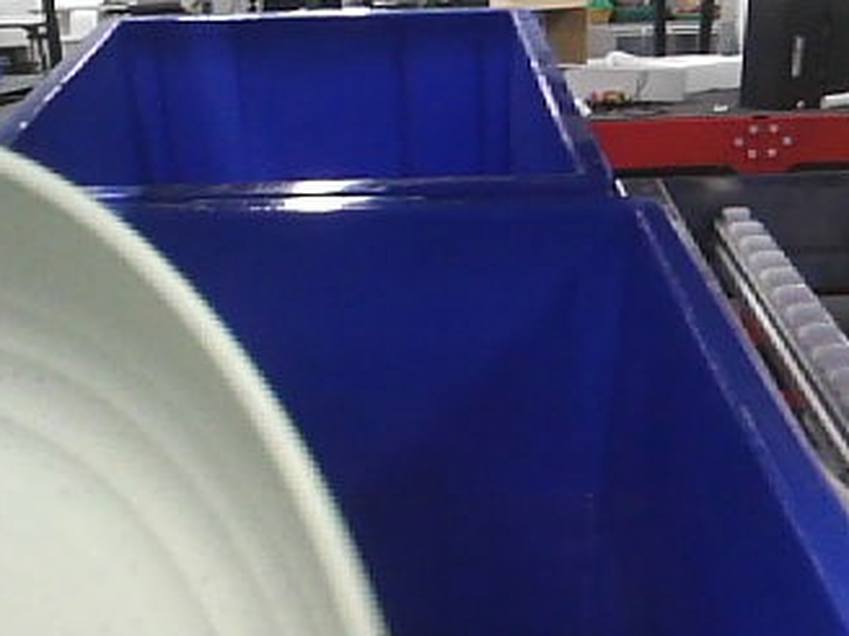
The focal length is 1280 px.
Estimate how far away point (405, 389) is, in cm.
67.1
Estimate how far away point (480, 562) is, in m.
0.658
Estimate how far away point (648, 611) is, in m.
0.566
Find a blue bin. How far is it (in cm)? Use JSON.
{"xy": [361, 102], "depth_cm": 106.4}
